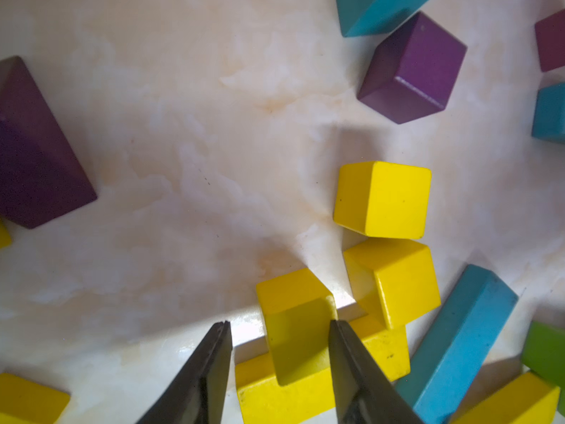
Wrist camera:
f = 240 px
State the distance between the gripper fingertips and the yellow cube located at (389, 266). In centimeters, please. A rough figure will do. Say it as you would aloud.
Six centimetres.

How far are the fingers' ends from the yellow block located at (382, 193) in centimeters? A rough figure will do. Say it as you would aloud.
Seven centimetres.

